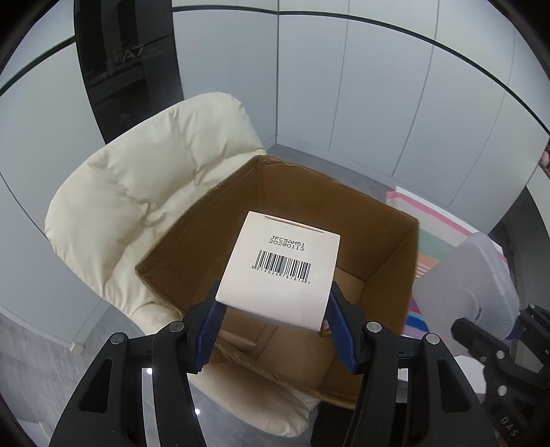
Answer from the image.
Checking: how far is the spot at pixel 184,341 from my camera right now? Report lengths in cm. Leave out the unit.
7.0
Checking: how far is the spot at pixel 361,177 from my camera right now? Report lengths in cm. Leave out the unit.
131.6
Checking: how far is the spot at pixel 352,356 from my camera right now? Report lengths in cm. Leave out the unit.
6.5
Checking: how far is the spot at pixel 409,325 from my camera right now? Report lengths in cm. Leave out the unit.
33.2
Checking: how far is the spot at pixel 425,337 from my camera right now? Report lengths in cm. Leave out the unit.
6.2
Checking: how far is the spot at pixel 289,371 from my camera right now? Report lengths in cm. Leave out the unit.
32.1
